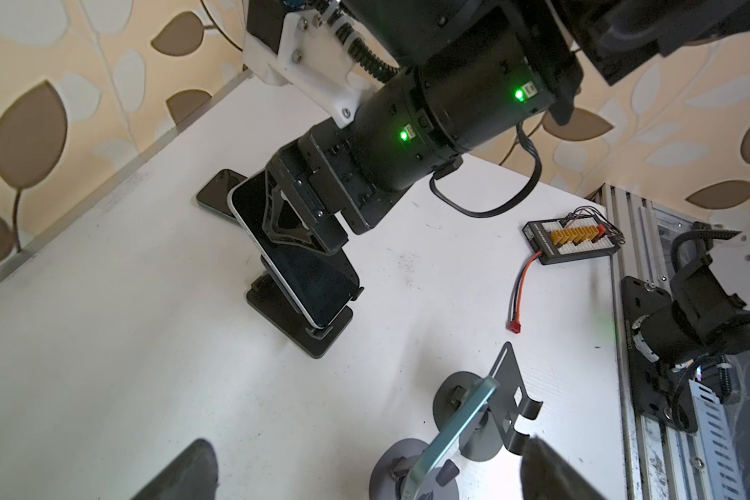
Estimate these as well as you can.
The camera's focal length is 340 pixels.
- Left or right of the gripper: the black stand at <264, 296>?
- left
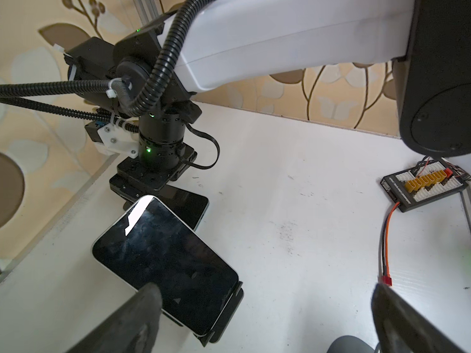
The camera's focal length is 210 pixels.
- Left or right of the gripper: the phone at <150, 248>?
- left
